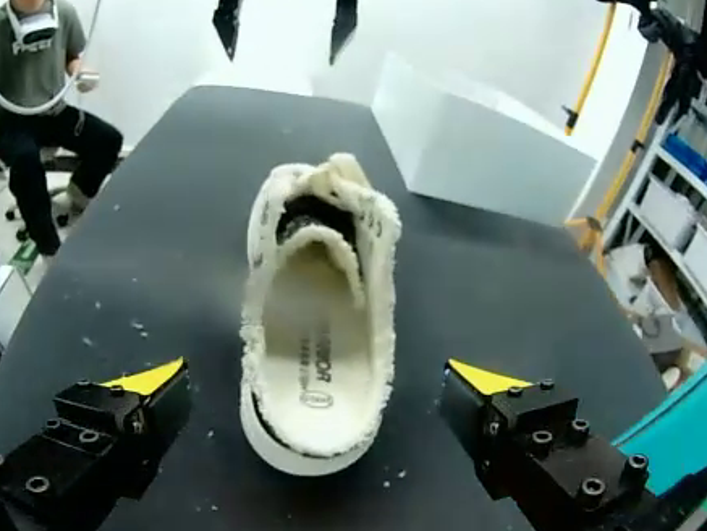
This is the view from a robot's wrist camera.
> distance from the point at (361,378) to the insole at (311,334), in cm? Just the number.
3.9
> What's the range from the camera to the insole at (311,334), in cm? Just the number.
19.3
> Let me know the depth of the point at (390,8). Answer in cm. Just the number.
122.2
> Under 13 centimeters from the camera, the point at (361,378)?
No.
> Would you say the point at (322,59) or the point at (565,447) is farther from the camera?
point at (322,59)
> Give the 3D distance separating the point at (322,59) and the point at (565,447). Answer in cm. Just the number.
165.3
